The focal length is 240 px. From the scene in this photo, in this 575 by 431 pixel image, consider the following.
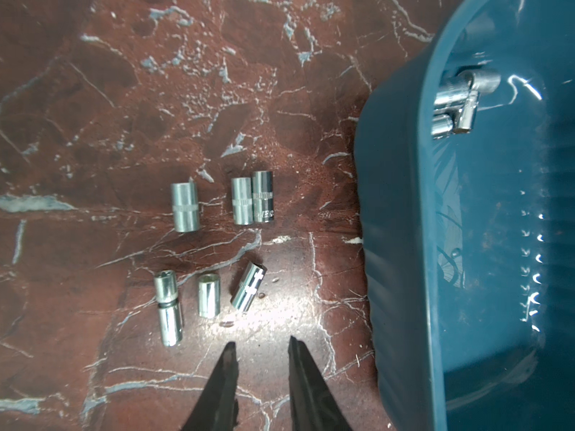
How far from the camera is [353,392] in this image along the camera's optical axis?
17.5 cm

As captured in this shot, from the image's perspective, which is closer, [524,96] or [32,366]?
[32,366]

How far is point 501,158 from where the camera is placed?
179mm

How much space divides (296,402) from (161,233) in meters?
0.097

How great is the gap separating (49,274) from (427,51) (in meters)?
0.190

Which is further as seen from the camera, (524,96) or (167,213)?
(524,96)

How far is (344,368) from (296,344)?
10.2cm

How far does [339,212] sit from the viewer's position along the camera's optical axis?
15.4 centimetres

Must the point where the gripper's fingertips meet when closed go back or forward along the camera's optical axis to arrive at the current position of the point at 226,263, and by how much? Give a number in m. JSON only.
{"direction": "forward", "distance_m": 0.043}

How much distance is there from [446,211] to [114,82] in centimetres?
20.8

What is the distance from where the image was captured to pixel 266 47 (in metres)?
0.129

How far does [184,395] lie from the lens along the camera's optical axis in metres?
0.141

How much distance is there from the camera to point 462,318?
0.189 metres

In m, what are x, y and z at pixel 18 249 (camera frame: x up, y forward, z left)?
(-0.016, 0.108, 0.134)

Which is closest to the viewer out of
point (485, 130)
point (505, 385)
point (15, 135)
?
point (15, 135)

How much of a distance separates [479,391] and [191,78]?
0.917ft

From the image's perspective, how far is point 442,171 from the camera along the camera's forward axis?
16.8cm

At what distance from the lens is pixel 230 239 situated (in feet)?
0.450

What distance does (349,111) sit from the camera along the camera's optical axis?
0.483ft

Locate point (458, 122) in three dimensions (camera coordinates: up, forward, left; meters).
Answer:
(0.052, 0.154, -0.100)

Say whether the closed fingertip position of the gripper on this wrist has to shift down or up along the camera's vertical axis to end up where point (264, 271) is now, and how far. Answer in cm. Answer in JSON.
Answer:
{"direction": "up", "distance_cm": 2.1}

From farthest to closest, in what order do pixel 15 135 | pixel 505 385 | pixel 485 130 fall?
1. pixel 505 385
2. pixel 485 130
3. pixel 15 135

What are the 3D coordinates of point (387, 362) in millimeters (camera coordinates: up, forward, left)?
(-78, 143, -56)

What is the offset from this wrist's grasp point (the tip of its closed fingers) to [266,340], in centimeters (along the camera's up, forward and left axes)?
(-2.3, 5.7, 0.4)

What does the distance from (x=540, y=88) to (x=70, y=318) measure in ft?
1.021

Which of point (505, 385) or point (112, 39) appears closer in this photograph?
point (112, 39)

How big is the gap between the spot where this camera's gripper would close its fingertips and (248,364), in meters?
0.069
